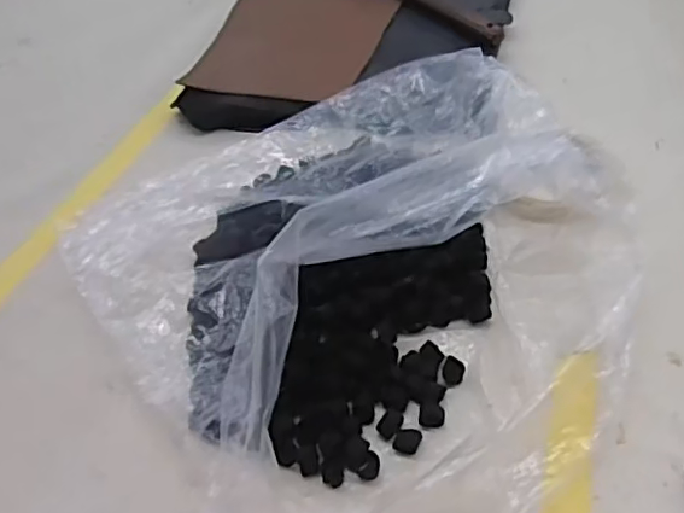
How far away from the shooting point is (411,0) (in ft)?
2.20

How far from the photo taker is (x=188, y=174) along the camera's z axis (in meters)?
0.54

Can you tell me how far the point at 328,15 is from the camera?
0.68 m

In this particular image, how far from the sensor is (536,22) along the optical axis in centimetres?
66.2

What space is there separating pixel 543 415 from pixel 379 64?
372 mm

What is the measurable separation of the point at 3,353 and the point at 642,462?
0.38 metres

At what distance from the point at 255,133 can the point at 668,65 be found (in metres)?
0.38

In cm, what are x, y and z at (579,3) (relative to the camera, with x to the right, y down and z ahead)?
(24.7, -26.4, 67.4)

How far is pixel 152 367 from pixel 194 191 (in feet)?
0.49

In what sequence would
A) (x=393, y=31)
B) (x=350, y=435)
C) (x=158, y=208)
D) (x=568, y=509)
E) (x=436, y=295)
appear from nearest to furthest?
(x=568, y=509) < (x=350, y=435) < (x=436, y=295) < (x=158, y=208) < (x=393, y=31)

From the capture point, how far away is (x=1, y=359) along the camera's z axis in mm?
449

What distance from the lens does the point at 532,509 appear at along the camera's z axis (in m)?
0.35

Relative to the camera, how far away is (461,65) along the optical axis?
535 mm

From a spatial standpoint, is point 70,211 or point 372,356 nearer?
point 372,356

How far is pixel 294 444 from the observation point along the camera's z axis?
387mm

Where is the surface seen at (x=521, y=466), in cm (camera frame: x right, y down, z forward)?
(9.6, 11.1, 36.0)

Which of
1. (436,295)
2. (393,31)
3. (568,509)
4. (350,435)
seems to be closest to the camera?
(568,509)

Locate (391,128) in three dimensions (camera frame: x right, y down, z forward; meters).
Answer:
(0.040, -0.102, 0.543)

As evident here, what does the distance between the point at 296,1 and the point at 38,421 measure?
0.47 meters

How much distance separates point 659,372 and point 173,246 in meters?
0.33

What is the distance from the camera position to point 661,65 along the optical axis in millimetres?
598

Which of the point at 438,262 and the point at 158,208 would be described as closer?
the point at 438,262

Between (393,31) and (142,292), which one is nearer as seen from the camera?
(142,292)
